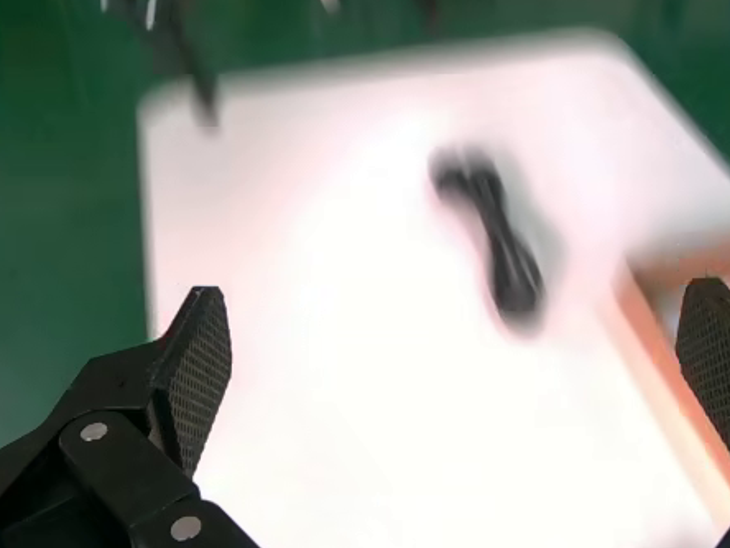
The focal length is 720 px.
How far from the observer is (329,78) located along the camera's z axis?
0.87 metres

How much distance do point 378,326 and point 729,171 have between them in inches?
17.38

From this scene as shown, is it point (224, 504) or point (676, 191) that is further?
point (676, 191)

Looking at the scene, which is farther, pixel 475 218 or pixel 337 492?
pixel 475 218

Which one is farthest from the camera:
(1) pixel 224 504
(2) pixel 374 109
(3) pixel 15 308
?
(2) pixel 374 109

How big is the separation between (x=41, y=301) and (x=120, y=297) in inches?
2.63

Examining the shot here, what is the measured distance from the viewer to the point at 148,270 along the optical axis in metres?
0.66

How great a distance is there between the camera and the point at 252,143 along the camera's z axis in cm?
78.3

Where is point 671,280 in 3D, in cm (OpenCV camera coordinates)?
(27.8, 0.6, 63.3)

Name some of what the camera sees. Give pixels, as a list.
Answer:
- cable (498, 237)

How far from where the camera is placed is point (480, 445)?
540 mm

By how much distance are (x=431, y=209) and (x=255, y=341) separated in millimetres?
226

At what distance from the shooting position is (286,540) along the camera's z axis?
493 millimetres

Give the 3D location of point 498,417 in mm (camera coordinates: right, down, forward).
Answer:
(105, 112, 556)

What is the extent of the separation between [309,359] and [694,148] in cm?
50.2

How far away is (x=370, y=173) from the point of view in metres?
0.75

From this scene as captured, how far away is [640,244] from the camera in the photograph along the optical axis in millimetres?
681

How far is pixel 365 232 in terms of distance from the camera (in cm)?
69.3
